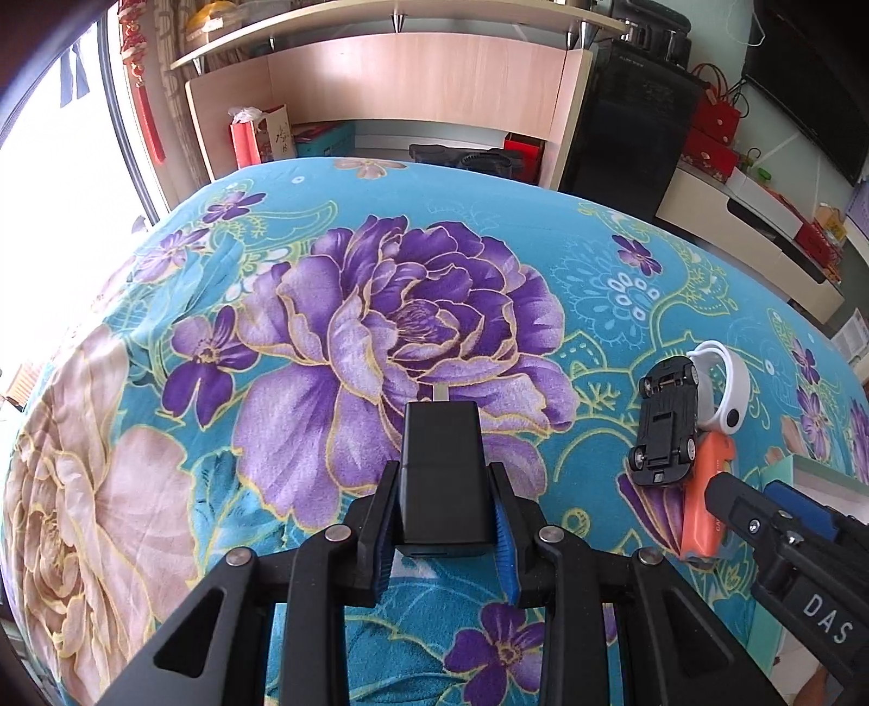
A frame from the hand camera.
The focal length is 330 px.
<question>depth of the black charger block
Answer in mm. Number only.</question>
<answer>103</answer>
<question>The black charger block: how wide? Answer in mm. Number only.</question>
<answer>29</answer>
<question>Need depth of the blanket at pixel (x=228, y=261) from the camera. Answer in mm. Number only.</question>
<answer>198</answer>
